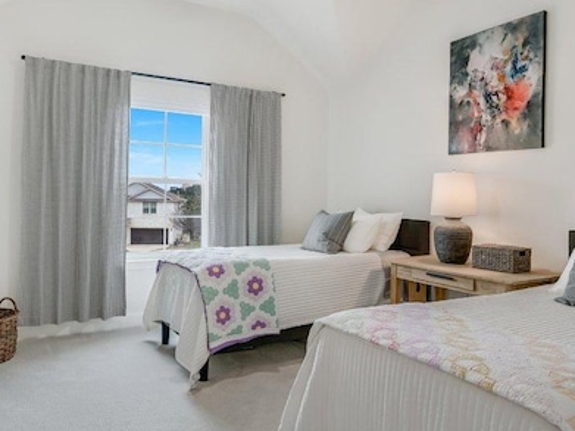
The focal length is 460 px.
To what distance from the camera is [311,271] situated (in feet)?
10.6

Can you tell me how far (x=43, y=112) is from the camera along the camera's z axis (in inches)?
137

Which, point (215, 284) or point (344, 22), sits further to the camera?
point (344, 22)

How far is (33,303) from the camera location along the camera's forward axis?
3.50m

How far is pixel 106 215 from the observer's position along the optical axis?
12.2 feet

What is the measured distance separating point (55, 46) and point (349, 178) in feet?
9.46

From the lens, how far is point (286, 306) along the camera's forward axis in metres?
3.13

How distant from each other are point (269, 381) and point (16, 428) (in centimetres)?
134

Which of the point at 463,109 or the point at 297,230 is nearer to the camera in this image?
the point at 463,109

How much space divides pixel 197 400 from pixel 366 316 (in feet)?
4.38

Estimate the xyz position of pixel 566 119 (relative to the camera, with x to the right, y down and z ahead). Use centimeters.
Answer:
(173, -59, 286)

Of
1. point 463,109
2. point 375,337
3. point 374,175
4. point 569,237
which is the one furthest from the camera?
point 374,175

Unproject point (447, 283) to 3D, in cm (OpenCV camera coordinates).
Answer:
(101, 42, 295)

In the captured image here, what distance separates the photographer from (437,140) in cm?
372

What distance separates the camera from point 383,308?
74.5 inches

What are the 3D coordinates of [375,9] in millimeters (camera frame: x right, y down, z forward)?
(758, -1774, 3922)

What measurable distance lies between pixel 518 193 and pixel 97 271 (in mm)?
3199

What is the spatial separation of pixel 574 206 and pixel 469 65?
1.26 meters

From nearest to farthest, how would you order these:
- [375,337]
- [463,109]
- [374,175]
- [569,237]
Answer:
[375,337], [569,237], [463,109], [374,175]

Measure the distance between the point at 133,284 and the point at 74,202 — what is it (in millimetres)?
883

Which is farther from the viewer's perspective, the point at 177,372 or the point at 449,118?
the point at 449,118

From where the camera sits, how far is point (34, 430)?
2.25 metres

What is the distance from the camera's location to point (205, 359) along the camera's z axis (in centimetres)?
275
